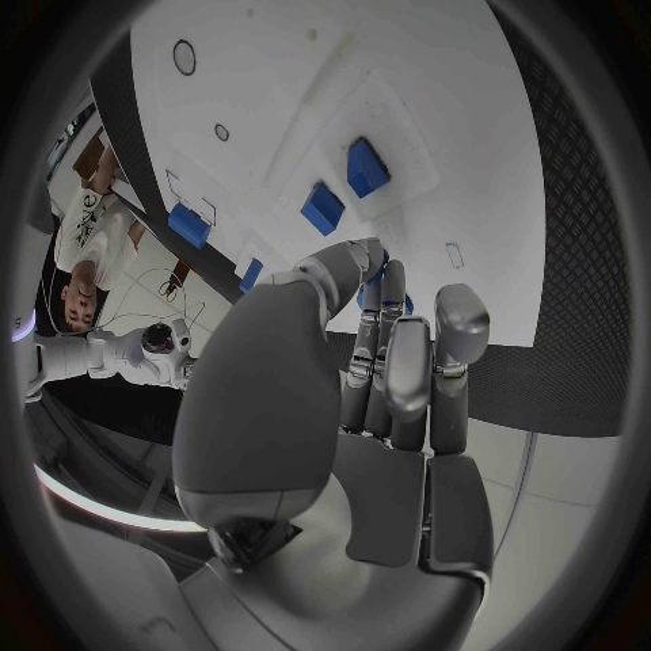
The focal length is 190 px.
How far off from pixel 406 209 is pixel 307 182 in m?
0.061

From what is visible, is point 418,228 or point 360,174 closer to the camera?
point 360,174

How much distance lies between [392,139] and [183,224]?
0.875 ft

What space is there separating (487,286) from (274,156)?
0.519ft

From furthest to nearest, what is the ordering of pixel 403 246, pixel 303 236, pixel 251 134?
pixel 303 236 → pixel 403 246 → pixel 251 134

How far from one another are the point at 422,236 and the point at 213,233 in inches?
10.85

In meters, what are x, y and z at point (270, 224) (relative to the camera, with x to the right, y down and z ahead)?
(-0.055, -0.077, 0.161)

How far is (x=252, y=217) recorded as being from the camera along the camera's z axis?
0.164 metres

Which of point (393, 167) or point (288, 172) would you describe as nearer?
point (393, 167)

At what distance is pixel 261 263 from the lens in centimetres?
22.7

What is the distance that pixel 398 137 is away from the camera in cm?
6.1

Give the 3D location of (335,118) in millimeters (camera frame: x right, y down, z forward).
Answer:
(3, -74, 63)

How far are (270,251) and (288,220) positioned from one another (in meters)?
0.066

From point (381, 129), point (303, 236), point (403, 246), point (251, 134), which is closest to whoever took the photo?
point (381, 129)

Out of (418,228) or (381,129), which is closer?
(381,129)

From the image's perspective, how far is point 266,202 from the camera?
0.137 m

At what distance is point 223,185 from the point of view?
135mm

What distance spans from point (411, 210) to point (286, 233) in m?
0.113

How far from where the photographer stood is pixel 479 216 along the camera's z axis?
71 millimetres

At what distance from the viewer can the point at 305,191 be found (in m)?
0.109

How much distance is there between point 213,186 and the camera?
0.452 feet

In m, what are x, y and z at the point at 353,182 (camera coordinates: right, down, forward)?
(0.011, -0.049, 0.070)

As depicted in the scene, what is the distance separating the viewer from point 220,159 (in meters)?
0.108
